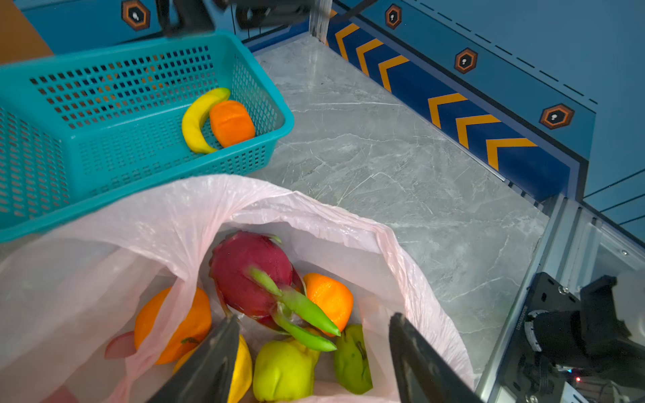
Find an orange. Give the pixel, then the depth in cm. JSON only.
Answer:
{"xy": [332, 300], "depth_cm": 26.1}

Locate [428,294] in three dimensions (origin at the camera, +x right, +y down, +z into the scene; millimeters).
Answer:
(94, 75, 187)

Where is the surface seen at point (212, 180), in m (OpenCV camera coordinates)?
(-0.062, -0.010, 0.136)

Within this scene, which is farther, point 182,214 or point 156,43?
point 156,43

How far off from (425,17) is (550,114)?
1.026ft

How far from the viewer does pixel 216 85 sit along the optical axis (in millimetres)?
459

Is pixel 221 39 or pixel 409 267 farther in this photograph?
pixel 221 39

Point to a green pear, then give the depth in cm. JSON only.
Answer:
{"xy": [282, 369], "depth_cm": 22.7}

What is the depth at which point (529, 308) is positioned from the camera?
0.352 metres

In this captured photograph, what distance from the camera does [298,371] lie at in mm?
230

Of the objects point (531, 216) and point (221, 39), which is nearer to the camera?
point (221, 39)

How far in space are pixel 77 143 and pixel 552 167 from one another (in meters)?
0.903

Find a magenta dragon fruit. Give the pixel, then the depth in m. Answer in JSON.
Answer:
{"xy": [251, 272], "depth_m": 0.239}

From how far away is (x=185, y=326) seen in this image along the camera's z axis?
245 millimetres

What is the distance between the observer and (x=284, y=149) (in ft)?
1.442

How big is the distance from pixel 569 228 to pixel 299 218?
58.6 centimetres

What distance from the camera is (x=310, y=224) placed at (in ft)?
0.583

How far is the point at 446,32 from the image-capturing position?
48.5 centimetres

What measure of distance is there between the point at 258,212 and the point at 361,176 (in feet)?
1.020

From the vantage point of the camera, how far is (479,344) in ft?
1.066
